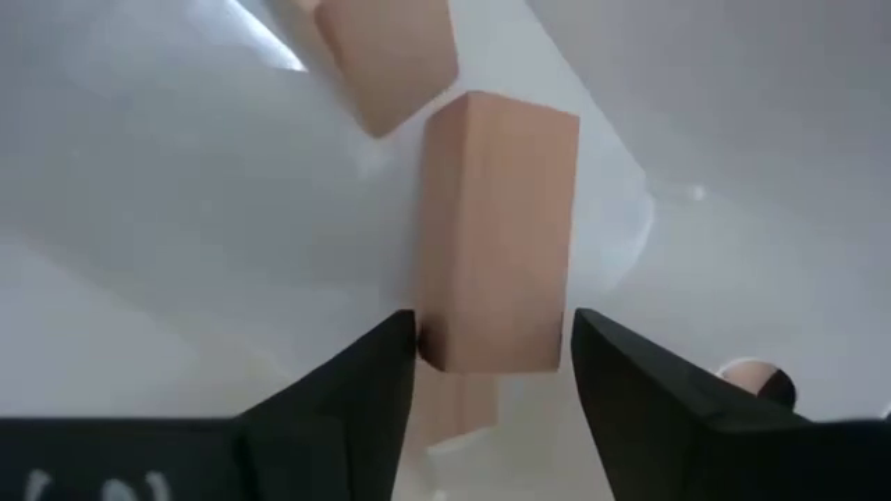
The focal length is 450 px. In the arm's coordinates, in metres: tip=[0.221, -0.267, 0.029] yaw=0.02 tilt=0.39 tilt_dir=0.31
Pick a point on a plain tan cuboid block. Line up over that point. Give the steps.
Plain tan cuboid block: pixel (497, 228)
Spot straight below the gripper: (494, 331)
Offset right in the picture: about -0.002 m
Offset up in the picture: about 0.026 m
Picture right, in the arm's axes = (cos(yaw), sin(yaw)) = (cos(0.02), sin(0.02)) = (1.000, 0.020)
Picture up, in the arm's axes = (-sin(yaw), cos(yaw)) = (-0.020, 1.000)
Move = offset right * picture right + offset up * picture up = -0.002 * (1.000, 0.020) + 0.026 * (-0.020, 1.000) = (-0.003, 0.026) m
New position = tip + move = (0.221, -0.267) + (-0.003, 0.026) = (0.218, -0.241) m
Distance to move = sqrt((-0.003)^2 + 0.026^2) = 0.026 m
Lined up before moving (within 0.02 m)? 0.026 >= 0.02, so no
